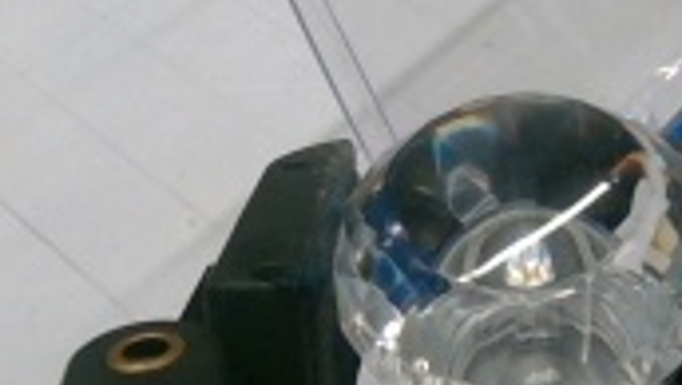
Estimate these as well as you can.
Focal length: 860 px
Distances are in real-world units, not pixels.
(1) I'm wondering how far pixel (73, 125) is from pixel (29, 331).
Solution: The distance from pixel (29, 331) to pixel (73, 125) is 6.6 cm.
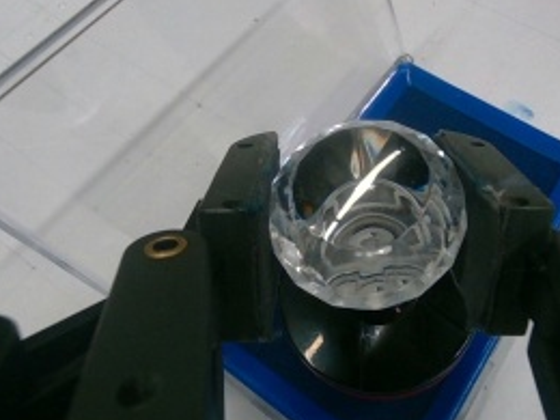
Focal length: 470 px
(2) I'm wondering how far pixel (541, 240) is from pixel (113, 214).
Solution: The distance from pixel (113, 214) to pixel (541, 240) is 15.7 cm.
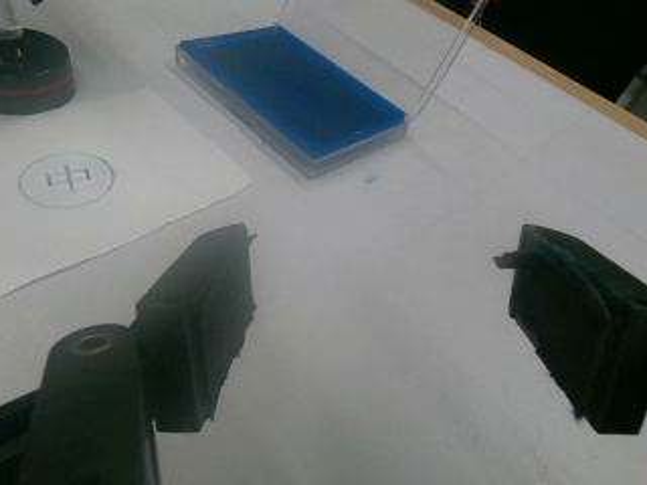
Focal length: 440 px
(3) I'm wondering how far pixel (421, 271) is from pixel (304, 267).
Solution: The distance from pixel (304, 267) to pixel (421, 271) is 5.9 cm.
